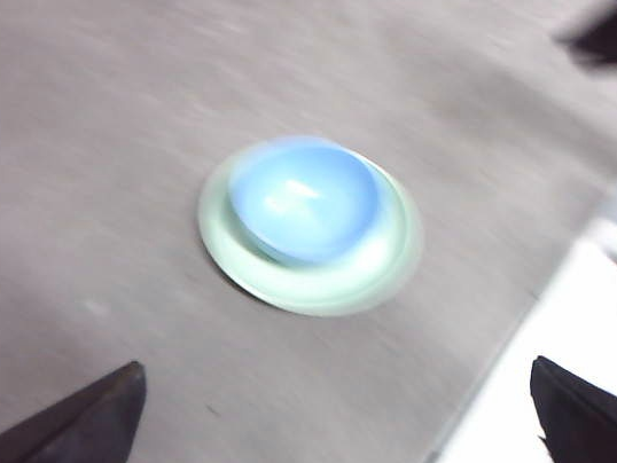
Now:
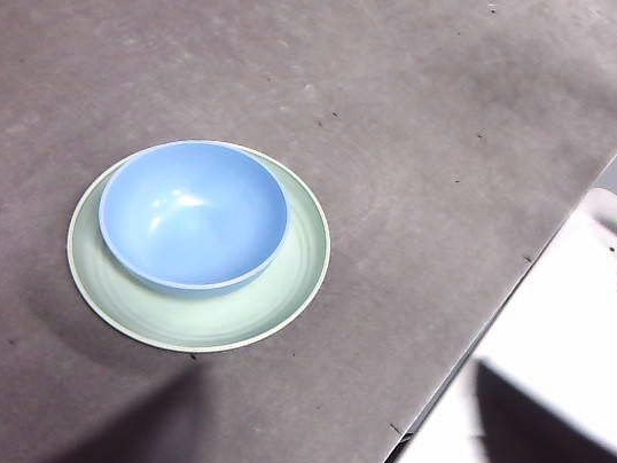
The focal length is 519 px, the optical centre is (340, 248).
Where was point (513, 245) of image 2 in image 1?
[519, 282]
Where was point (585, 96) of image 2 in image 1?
[589, 128]
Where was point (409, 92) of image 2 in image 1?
[417, 133]
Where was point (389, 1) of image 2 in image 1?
[395, 43]
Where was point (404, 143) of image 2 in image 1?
[413, 185]
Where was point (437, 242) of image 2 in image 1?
[446, 282]
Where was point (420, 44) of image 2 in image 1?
[426, 84]
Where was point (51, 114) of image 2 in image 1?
[83, 174]
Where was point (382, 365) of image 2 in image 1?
[396, 406]
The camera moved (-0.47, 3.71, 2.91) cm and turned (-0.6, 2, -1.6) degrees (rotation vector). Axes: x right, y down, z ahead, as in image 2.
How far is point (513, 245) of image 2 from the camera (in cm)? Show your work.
Match in image 1: (519, 282)
Lens distortion: small
Without the rotation = (519, 282) rotated by (0.6, -2, 1.6) degrees = (498, 281)
Shift in y = 281 − 245 = 36 px
Pixels from centre = 281 − 248 = 33 px
Depth = (focal length × move down − pixels from centre × move ahead) / shift = (519 × 3.71 − 33 × 2.91) / 36 = (1925.49 − 96.03) / 36 = 1829.46 / 36 = 50.8 cm
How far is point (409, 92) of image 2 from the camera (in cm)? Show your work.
Match in image 1: (417, 133)
Lens distortion: small
Without the rotation = (417, 133) rotated by (0.6, -2, 1.6) degrees = (402, 130)
Shift in y = 130 − 92 = 38 px
Pixels from centre = 130 − 248 = -118 px
Depth = (focal length × move down − pixels from centre × move ahead) / shift = (519 × 3.71 − (-118) × 2.91) / 38 = (1925.49 − (-343.38)) / 38 = 2268.87 / 38 = 59.7 cm
